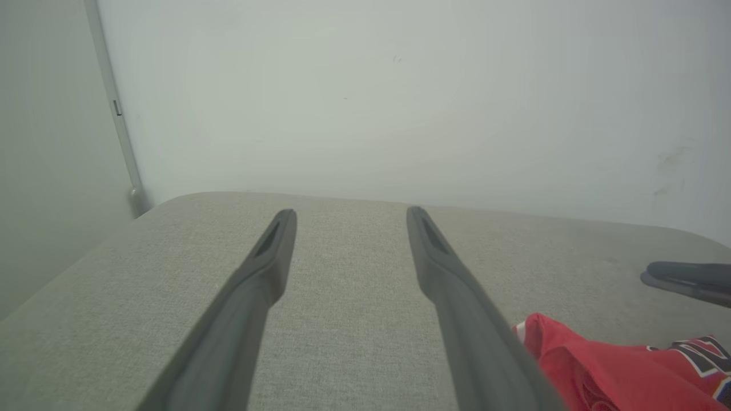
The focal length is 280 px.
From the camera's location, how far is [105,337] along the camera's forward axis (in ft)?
0.76

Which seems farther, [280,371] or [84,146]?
[84,146]

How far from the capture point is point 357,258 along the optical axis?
0.35 m

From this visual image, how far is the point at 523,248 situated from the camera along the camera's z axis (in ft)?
1.33

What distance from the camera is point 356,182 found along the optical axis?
72.7 cm

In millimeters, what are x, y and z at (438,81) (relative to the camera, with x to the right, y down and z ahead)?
(164, -254, 617)

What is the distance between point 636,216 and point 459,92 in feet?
2.06

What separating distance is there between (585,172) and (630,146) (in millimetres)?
117

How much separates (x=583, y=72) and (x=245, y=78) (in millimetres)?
751

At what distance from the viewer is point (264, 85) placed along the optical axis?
63.5 cm

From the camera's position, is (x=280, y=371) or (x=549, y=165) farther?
(x=549, y=165)

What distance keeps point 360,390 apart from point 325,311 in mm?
79

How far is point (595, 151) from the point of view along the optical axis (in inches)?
26.51

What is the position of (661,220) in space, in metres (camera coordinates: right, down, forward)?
(0.836, 0.069, 0.750)

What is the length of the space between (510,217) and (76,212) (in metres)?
0.89

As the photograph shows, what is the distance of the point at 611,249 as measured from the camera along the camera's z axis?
0.42m

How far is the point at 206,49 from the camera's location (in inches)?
23.75

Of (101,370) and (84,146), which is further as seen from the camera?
(84,146)

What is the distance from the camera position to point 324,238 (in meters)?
0.39

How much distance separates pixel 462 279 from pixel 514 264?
1.136 feet

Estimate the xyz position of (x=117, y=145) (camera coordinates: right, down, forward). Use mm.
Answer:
(-604, -125, 665)

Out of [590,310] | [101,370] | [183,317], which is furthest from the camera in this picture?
[590,310]

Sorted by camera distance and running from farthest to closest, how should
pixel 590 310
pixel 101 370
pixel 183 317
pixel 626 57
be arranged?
1. pixel 626 57
2. pixel 590 310
3. pixel 183 317
4. pixel 101 370
